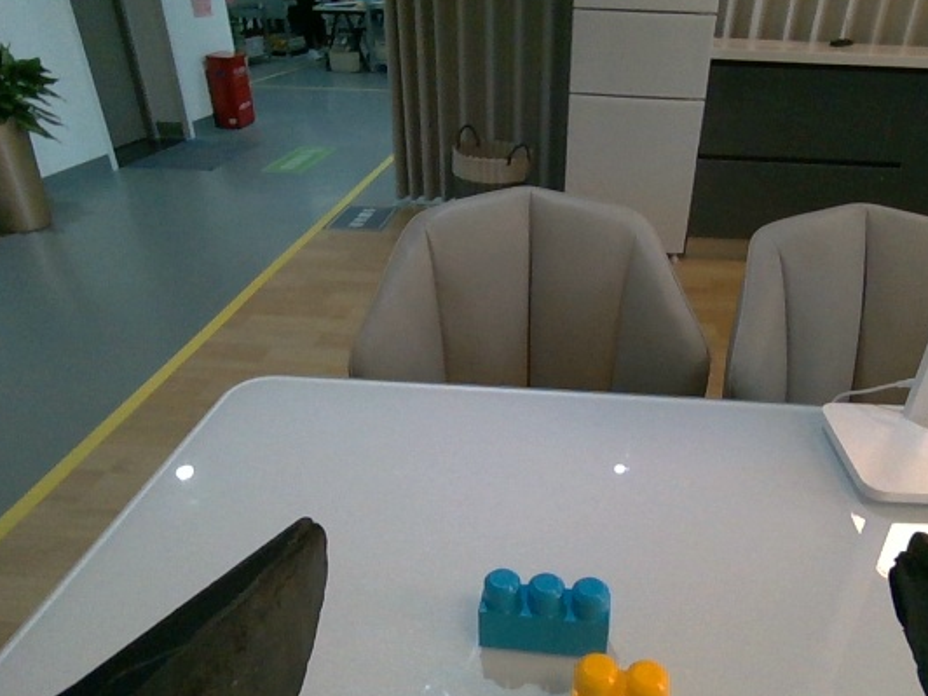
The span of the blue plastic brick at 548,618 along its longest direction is 91 millimetres.
